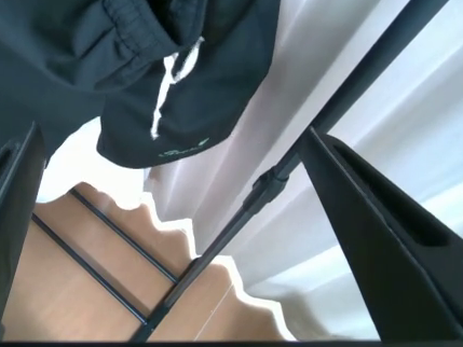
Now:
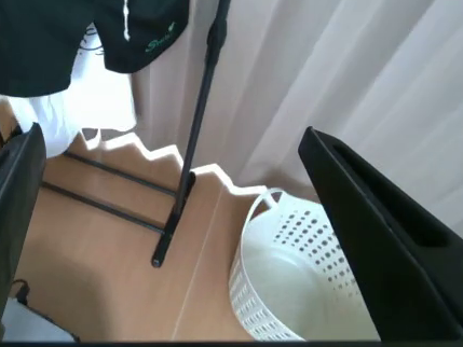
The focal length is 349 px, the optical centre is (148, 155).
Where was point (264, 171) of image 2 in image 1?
[286, 292]
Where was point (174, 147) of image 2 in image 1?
[189, 221]
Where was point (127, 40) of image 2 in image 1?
[153, 137]
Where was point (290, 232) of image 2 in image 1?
out of view
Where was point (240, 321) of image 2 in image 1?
out of view
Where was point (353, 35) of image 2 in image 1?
[460, 219]
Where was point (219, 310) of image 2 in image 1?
out of view
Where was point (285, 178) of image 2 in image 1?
[305, 310]
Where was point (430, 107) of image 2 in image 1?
out of view
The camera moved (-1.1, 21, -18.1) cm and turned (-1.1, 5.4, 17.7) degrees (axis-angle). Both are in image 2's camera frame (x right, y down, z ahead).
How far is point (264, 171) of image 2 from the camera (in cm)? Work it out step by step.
In image 1: (286, 292)
Lens distortion: small
Corrected for the turn = (286, 292) rotated by (1.1, -5.4, -17.7) degrees = (281, 238)
Shift in y = 238 - 171 = 67 px
Pixels from centre = 238 - 155 = 83 px
Depth = (focal length * move down - pixels from centre * move ahead) / shift = (349 * 21 - 83 * (-18.1)) / 67 = (7329 - (-1502.3)) / 67 = 8831.3 / 67 = 131.8 cm
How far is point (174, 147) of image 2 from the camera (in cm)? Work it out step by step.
In image 1: (189, 221)
Lens distortion: small
Corrected for the turn = (189, 221) rotated by (1.1, -5.4, -17.7) degrees = (173, 203)
Shift in y = 203 - 147 = 56 px
Pixels from centre = 203 - 155 = 48 px
Depth = (focal length * move down - pixels from centre * move ahead) / shift = (349 * 21 - 48 * (-18.1)) / 56 = (7329 - (-868.8)) / 56 = 8197.8 / 56 = 146.4 cm
